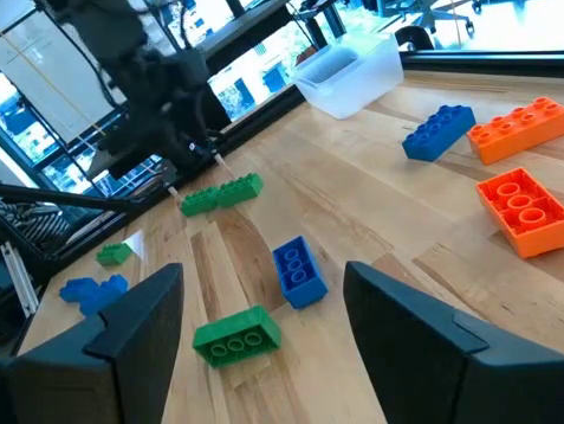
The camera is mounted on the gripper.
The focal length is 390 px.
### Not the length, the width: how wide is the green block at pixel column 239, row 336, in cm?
I'd say 3.7 centimetres.

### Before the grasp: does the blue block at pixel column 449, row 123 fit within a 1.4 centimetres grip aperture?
nope

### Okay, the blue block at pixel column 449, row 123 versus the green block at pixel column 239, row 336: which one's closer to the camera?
The green block is closer to the camera.

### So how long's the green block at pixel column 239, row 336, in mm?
My estimate is 67 millimetres.

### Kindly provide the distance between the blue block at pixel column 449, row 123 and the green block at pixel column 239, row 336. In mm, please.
About 287 millimetres apart.

